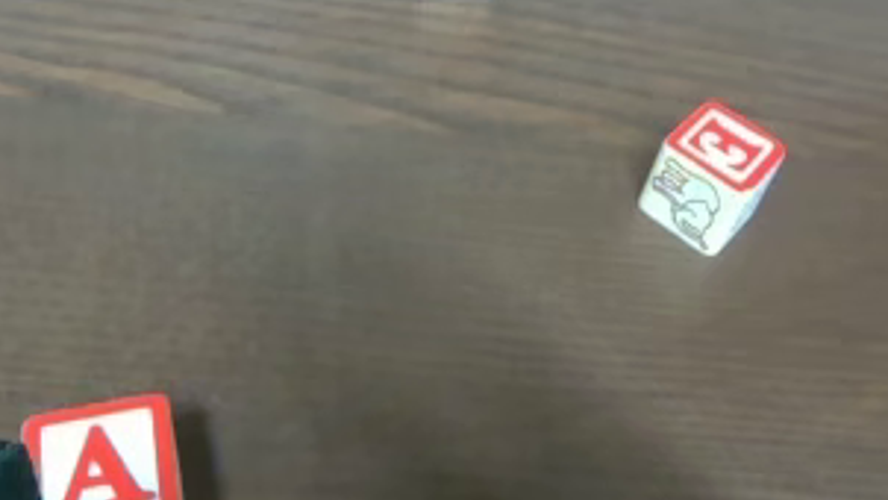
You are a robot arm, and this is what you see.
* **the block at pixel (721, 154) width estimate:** 32 millimetres
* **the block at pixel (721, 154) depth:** 289 millimetres
